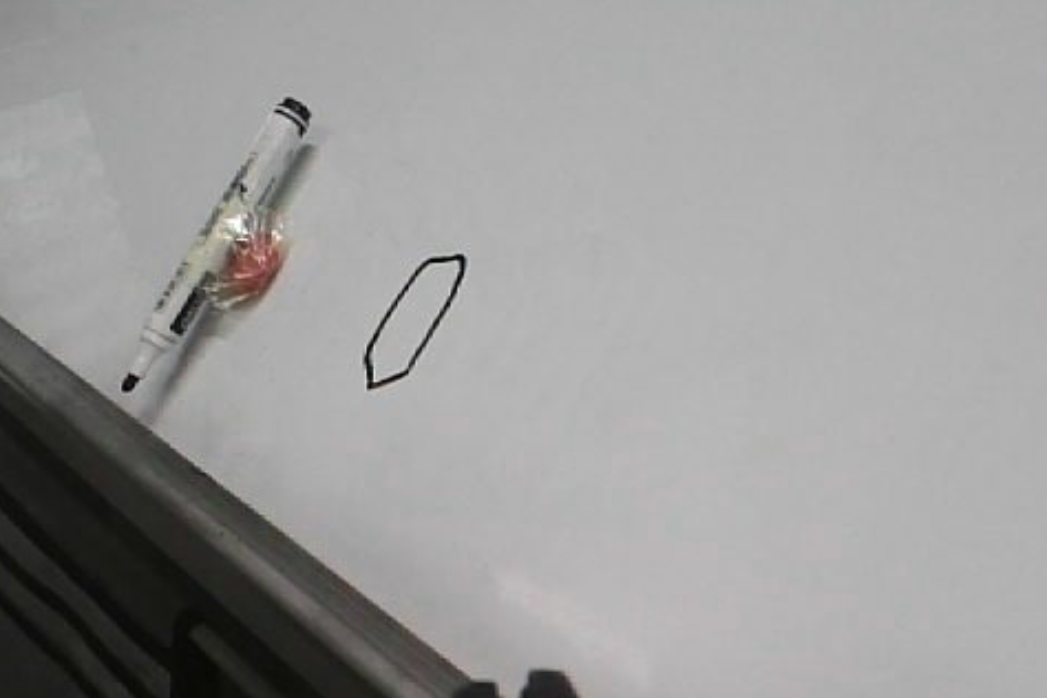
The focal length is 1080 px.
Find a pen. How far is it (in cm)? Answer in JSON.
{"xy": [281, 133], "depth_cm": 44.7}
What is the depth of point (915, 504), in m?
0.268
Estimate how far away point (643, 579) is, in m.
0.302
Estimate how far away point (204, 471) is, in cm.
42.3
